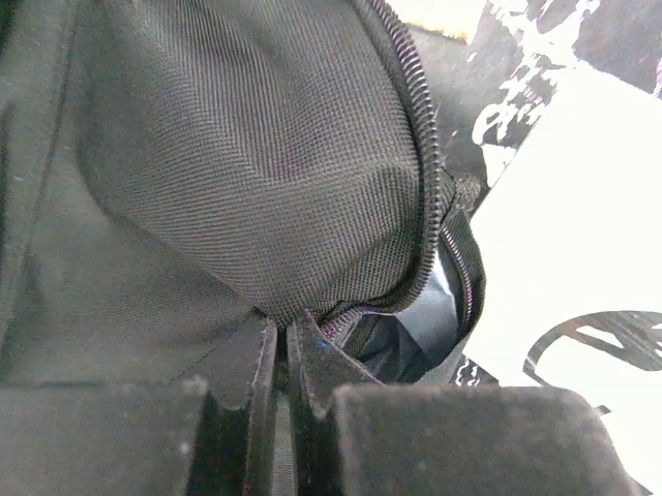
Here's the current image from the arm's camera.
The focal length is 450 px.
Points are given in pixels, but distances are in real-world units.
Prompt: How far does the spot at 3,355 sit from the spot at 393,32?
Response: 22.5 cm.

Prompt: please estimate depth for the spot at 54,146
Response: 18.3 cm.

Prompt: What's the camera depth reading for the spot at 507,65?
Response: 24.5 cm.

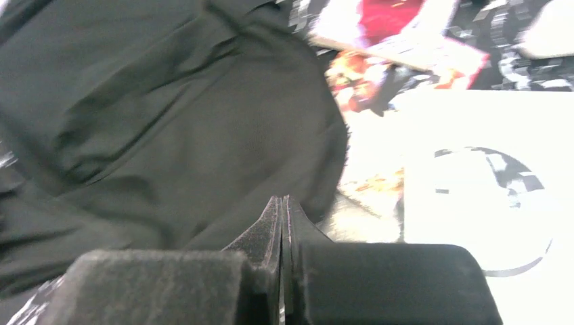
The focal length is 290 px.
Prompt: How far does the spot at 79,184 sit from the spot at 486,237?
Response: 37.1 cm.

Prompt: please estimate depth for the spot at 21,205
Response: 20.6 cm.

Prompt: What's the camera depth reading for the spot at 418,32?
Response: 31.4 cm.

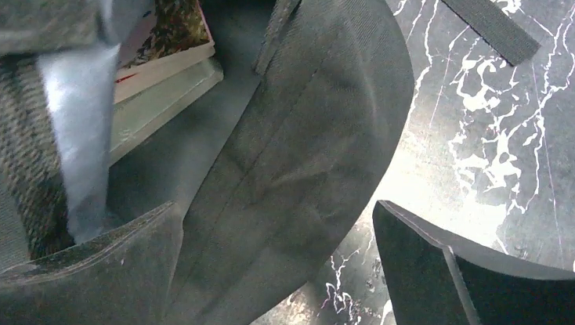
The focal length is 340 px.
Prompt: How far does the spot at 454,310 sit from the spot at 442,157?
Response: 18.5 cm.

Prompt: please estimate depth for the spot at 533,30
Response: 25.5 cm.

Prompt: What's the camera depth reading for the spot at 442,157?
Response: 24.8 cm.

